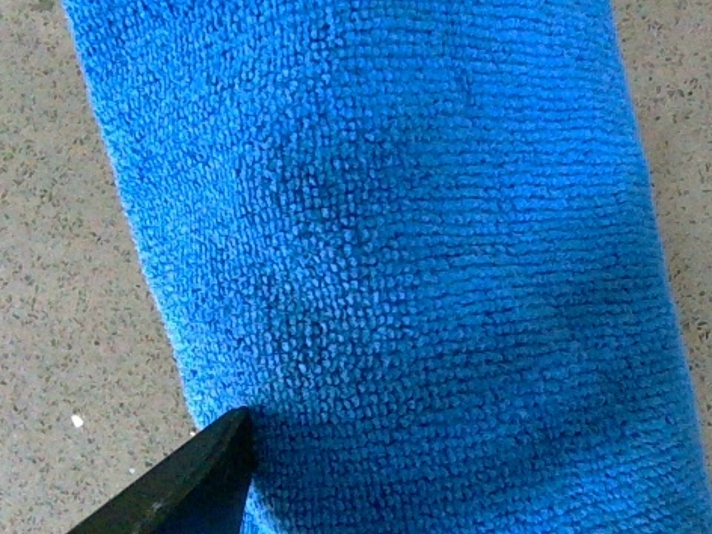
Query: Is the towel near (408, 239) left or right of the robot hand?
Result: left
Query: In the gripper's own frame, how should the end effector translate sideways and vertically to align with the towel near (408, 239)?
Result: left 1.3 cm and up 3.3 cm
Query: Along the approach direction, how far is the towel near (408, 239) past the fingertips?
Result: 0.6 cm
